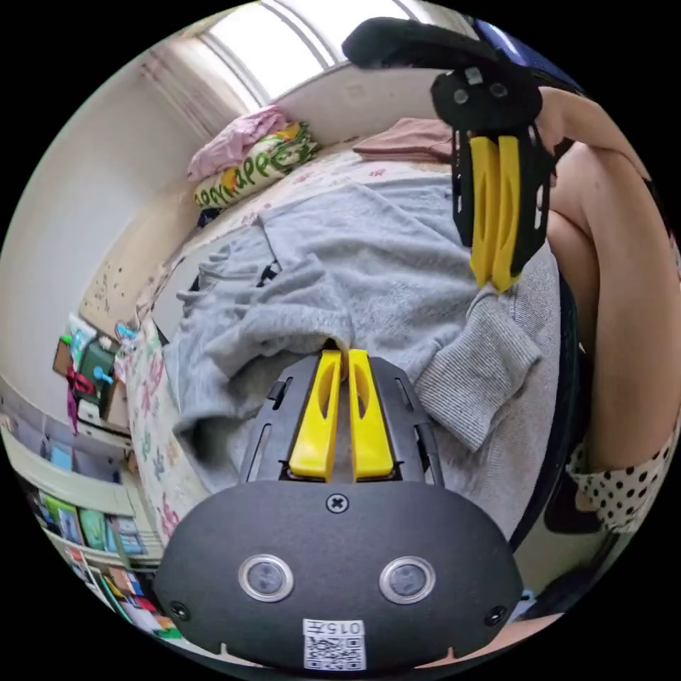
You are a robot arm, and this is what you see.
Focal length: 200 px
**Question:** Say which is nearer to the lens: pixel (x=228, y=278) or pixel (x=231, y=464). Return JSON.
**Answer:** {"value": "pixel (x=231, y=464)"}

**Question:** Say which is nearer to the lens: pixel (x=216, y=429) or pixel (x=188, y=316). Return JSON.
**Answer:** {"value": "pixel (x=216, y=429)"}

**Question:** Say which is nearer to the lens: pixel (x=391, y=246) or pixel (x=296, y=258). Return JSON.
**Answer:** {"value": "pixel (x=391, y=246)"}

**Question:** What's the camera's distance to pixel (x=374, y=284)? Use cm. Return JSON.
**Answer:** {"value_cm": 26.4}

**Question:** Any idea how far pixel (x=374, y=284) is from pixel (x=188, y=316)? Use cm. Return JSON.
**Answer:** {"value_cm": 59.0}

